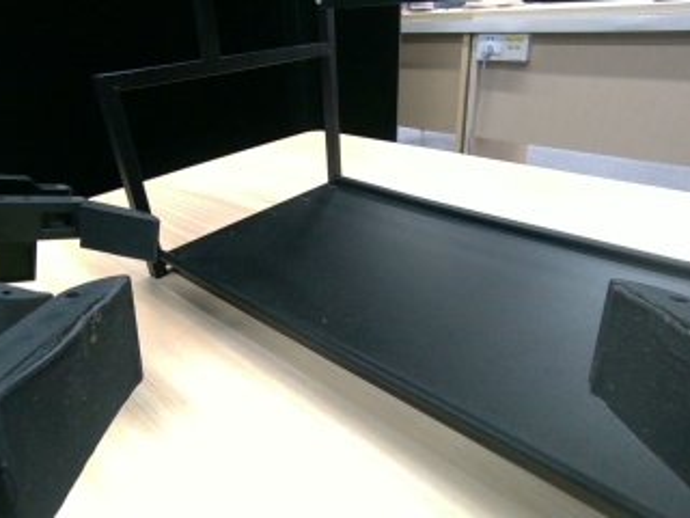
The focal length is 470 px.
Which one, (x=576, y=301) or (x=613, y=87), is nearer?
(x=576, y=301)

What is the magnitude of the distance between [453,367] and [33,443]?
189 millimetres

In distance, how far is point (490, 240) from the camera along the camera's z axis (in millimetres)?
329

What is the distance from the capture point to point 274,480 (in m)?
0.18

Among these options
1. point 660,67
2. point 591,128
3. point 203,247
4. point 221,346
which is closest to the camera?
point 221,346

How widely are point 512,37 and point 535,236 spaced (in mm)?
1526

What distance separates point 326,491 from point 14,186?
0.19m

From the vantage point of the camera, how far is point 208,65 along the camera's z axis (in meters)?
0.31

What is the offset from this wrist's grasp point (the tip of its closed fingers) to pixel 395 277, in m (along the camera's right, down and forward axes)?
(0.028, 0.005, 0.177)

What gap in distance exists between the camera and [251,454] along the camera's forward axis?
0.625 feet

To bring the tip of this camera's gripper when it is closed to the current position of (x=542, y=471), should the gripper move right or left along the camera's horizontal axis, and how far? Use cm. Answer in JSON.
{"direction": "right", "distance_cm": 6.8}

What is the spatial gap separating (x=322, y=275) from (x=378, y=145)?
324 millimetres

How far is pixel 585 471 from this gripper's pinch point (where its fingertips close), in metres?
0.12

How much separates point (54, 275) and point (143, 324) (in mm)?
112

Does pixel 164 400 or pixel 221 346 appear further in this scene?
pixel 221 346

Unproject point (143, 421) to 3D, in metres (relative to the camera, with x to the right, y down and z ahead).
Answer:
(-0.091, 0.073, 0.206)

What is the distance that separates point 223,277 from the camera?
29.8 cm

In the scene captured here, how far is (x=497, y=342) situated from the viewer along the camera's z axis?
0.24 metres

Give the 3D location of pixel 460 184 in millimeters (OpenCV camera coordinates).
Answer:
(111, -72, 462)

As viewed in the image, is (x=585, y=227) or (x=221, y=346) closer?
(x=221, y=346)

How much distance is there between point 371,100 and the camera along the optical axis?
1108 millimetres

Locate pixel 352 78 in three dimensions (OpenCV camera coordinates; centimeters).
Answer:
(1.6, -40.1, 104.6)

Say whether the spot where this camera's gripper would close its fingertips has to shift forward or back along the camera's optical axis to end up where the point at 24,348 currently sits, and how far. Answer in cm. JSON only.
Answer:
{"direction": "back", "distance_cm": 5.1}

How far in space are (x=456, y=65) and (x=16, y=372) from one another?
6.310 feet

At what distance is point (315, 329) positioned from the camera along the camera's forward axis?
243mm

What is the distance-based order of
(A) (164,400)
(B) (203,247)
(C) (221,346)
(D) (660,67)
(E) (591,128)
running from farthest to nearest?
(E) (591,128), (D) (660,67), (B) (203,247), (C) (221,346), (A) (164,400)

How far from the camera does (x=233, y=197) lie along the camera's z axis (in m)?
0.46
